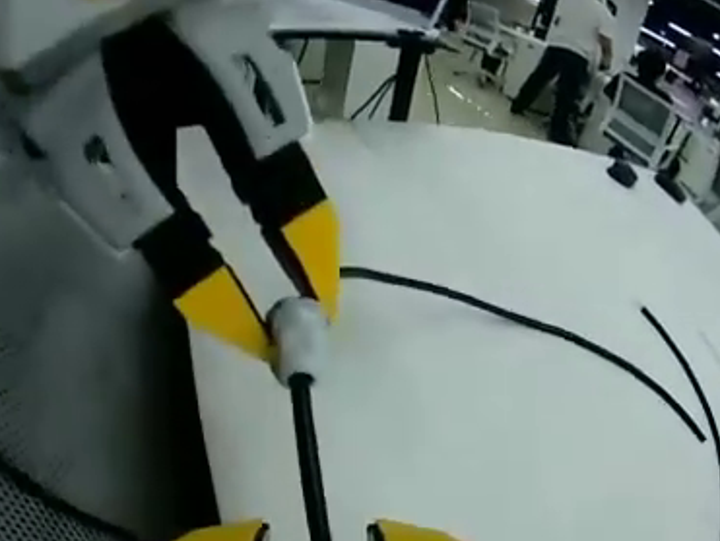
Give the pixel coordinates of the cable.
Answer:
(309,460)

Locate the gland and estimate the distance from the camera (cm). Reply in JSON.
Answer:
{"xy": [295, 340], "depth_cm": 13.0}

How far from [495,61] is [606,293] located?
4.73 m

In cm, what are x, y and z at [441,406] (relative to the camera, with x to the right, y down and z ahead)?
(5.4, 8.6, 25.1)

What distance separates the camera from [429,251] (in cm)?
36.8

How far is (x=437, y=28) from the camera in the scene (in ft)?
1.58

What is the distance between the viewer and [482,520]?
0.647 feet

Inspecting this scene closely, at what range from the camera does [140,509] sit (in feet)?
0.51

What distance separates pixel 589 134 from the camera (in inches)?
114.97

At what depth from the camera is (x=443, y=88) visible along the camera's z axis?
373.1 cm

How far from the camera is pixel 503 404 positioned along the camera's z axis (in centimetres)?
26.1

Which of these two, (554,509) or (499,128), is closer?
(554,509)

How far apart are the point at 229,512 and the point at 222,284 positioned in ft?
0.44

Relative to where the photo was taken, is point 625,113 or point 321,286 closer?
point 321,286

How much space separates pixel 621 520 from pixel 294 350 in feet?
0.87

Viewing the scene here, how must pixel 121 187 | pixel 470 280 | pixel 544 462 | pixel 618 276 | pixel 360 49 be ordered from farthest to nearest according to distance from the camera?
pixel 360 49 > pixel 618 276 > pixel 470 280 > pixel 544 462 > pixel 121 187

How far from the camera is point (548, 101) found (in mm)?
3557

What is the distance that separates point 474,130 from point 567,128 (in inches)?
126.93

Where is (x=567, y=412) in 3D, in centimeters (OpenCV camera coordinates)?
(15.8, 9.8, 26.6)
